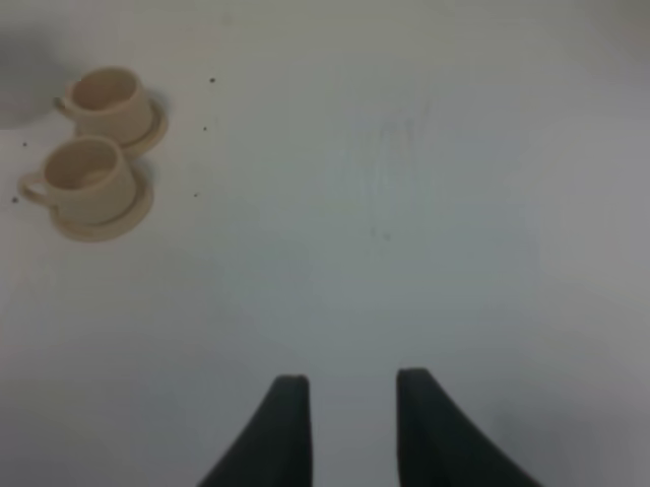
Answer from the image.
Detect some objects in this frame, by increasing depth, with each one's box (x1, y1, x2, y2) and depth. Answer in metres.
- beige saucer: [50, 168, 153, 242], 0.448 m
- beige cup: [18, 136, 136, 225], 0.453 m
- beige cup: [55, 67, 154, 145], 0.483 m
- beige saucer: [120, 99, 169, 160], 0.495 m

